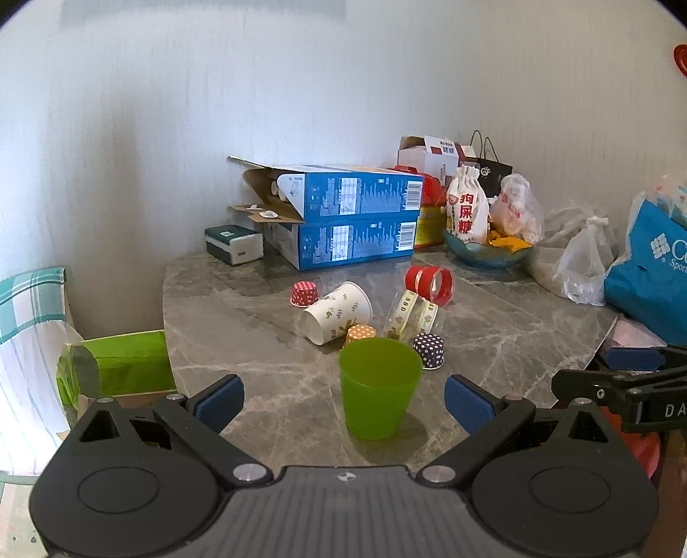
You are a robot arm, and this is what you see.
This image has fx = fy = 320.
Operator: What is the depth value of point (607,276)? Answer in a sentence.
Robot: The z-distance from the camera to point (607,276) is 568 millimeters.
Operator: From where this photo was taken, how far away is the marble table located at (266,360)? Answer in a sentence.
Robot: The marble table located at (266,360) is at a depth of 396 millimeters.
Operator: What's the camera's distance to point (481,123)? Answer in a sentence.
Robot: The camera is separated from point (481,123) by 1017 millimeters.
